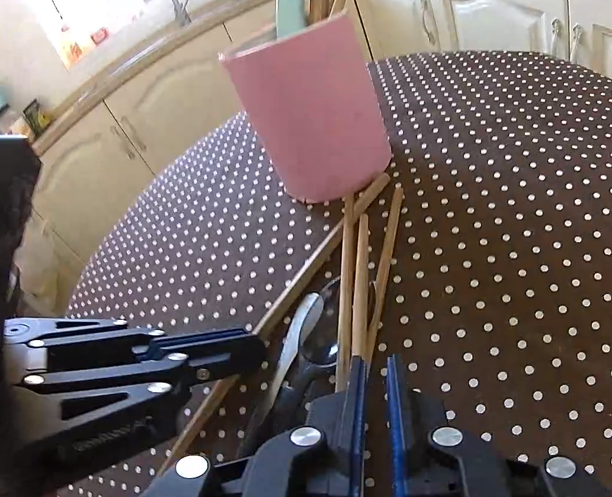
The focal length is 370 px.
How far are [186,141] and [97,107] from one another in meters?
0.331

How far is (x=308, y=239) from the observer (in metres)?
0.225

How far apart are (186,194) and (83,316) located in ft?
0.488

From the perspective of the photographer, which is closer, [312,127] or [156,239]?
[312,127]

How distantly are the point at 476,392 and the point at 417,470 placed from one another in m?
0.081

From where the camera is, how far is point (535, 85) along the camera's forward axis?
0.835ft

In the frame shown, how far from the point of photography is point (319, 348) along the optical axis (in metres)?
0.171

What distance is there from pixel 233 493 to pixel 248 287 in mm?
161

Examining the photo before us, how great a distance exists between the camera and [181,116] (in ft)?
3.508

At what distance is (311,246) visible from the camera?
0.724 feet

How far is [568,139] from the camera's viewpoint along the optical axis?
19.9cm

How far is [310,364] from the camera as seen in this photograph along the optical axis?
0.166 meters

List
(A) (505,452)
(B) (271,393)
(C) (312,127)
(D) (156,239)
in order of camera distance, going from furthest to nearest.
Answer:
(D) (156,239) → (C) (312,127) → (B) (271,393) → (A) (505,452)

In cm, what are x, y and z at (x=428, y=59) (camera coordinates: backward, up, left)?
(-35.1, 21.2, -12.5)

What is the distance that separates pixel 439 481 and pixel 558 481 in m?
0.025

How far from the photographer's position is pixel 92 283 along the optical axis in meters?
0.311

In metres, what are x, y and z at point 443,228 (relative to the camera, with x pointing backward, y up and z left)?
(-0.191, 0.012, -0.075)

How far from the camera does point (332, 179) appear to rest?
0.233 meters

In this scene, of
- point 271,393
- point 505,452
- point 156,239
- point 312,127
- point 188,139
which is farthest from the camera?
point 188,139

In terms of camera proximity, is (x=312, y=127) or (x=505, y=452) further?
(x=312, y=127)

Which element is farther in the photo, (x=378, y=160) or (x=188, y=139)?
(x=188, y=139)

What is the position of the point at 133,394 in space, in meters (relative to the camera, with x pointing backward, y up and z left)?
(-0.093, -0.041, 0.053)

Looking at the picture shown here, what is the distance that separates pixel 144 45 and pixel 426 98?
1.512 metres
